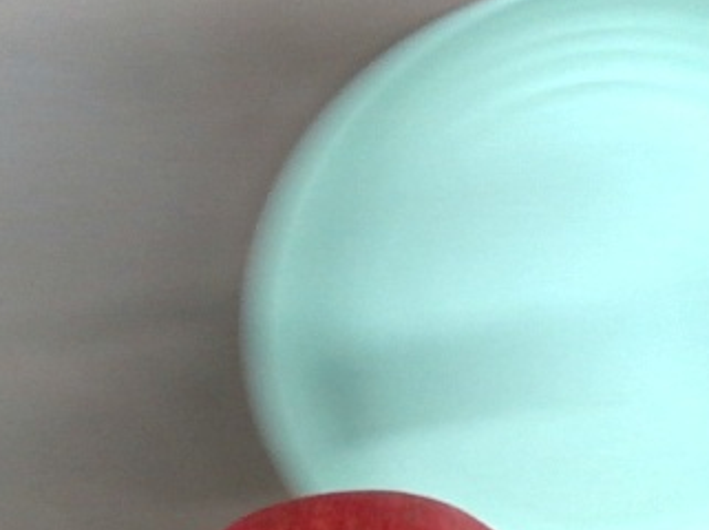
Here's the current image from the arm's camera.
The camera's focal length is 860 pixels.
Prompt: Camera-to-surface at (297, 352) range in millimeters?
Response: approximately 290 mm

Prompt: If you stretched a string from the surface at (314, 12) straight to the surface at (237, 135), how long would it be in millimeters?
Response: approximately 46 mm

Prompt: Tell me the distance between the camera and the surface at (237, 135). Use millimeters.
Response: approximately 283 mm

Prompt: I want to know how far the surface at (606, 25) is from the camera. Use millimeters.
Response: approximately 246 mm

Prompt: Checking: how far is the surface at (650, 332) from my camera right now in millimeters?
Response: approximately 276 mm

Prompt: Estimate how far from the lens the surface at (356, 312) is. Use millimeters.
Response: approximately 288 mm

